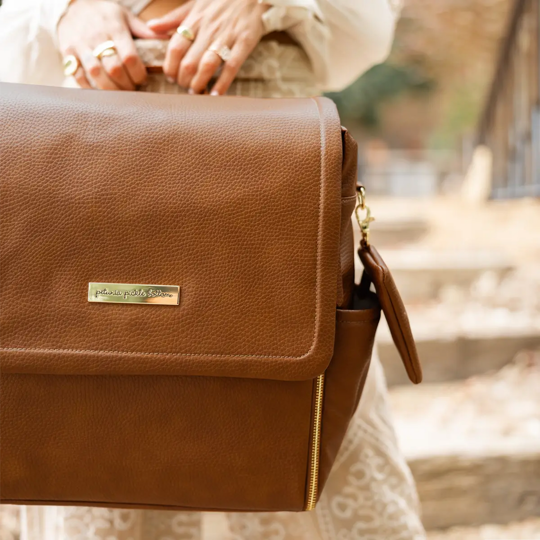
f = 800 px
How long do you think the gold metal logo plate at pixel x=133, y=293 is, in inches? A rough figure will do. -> Approx. 3 inches
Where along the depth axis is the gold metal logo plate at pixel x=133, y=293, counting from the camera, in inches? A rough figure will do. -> Approx. 24 inches
